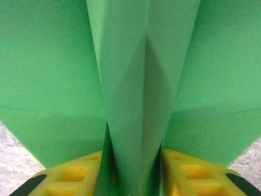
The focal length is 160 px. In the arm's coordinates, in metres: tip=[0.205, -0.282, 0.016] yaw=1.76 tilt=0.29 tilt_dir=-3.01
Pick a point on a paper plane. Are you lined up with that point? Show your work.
Paper plane: at (49, 61)
Going straight down, the gripper lands at: (134, 158)
Error right in the picture: about -0.041 m
Error up in the picture: about 0.055 m
Picture right, in the arm's axes = (cos(yaw), sin(yaw)) = (cos(1.76), sin(1.76)) = (-0.188, 0.982)
Picture up, in the arm's axes = (-sin(yaw), cos(yaw)) = (-0.982, -0.188)
Move = error right * picture right + error up * picture up = -0.041 * (-0.188, 0.982) + 0.055 * (-0.982, -0.188) = (-0.046, -0.051) m
Target = tip + move = (0.205, -0.282) + (-0.046, -0.051) = (0.159, -0.333) m
Length of the move = sqrt((-0.046)^2 + (-0.051)^2) = 0.069 m
Lined up (within 0.02 m)? 0.069 >= 0.02, so no
